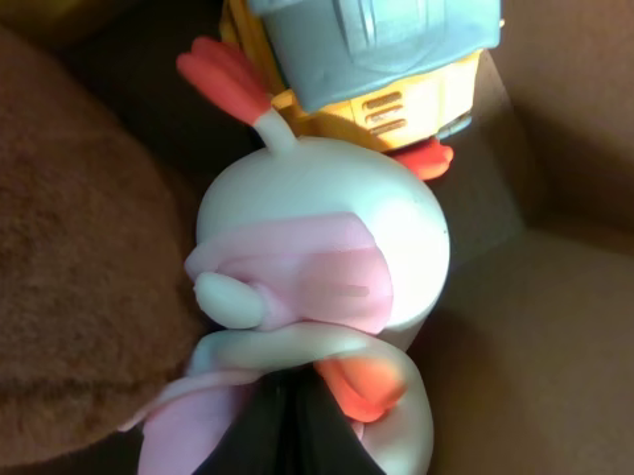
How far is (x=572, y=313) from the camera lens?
0.370 ft

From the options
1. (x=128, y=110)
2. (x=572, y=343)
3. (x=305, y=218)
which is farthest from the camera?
(x=128, y=110)

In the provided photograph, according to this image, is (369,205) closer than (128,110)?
Yes

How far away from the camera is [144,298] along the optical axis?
75 mm

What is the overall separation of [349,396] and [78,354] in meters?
0.053

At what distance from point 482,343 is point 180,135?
11.0cm

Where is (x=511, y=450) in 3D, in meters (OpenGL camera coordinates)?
(0.041, -0.045, -0.093)

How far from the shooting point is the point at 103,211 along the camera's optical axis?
7.1 centimetres

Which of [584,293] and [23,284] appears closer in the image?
[23,284]

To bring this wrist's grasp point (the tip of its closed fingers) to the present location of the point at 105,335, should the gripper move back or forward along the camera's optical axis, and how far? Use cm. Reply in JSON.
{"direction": "back", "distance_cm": 2.8}

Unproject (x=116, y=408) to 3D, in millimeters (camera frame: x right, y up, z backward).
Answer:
(-32, -28, -67)

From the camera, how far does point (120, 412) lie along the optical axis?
0.068 m

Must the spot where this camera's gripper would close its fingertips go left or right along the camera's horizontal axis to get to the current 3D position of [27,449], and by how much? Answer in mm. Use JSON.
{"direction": "left", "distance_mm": 34}

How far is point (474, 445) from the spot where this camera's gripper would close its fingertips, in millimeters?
47

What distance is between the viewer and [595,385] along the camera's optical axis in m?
0.092

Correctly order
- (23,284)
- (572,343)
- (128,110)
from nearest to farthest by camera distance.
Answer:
(23,284) < (572,343) < (128,110)

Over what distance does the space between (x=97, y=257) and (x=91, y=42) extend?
8.9cm

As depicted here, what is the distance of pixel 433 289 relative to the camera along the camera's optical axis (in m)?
0.095

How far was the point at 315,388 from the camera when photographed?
0.079 metres

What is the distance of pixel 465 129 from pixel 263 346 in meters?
0.102

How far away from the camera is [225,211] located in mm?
87

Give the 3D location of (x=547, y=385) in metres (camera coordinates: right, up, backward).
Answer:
(0.051, -0.033, -0.099)

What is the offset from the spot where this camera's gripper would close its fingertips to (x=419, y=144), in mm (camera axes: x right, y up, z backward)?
(31, 55, -3)

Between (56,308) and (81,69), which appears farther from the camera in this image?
(81,69)

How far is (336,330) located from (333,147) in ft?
0.120

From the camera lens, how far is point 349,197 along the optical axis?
0.084m

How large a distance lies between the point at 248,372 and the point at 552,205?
0.122 metres
